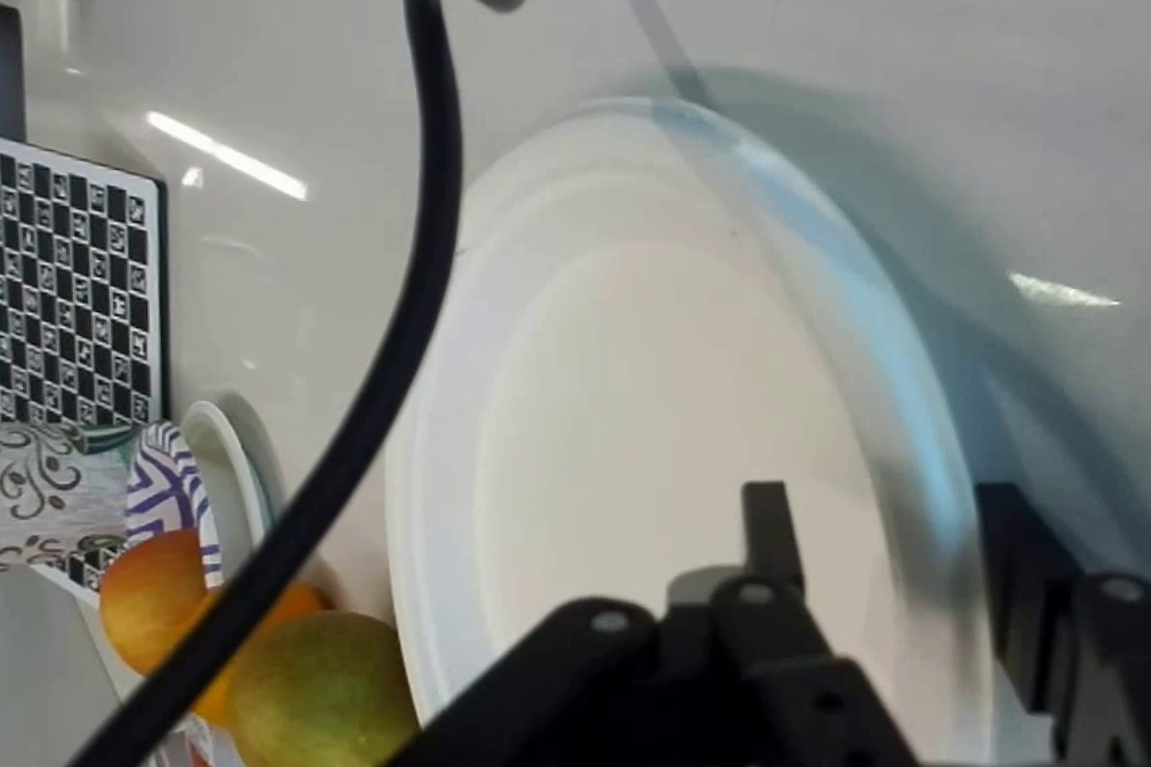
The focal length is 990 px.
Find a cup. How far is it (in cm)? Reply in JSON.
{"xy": [35, 493], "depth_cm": 51.7}
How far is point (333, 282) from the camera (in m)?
0.39
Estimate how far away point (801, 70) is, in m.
0.20
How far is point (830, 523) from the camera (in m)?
0.19
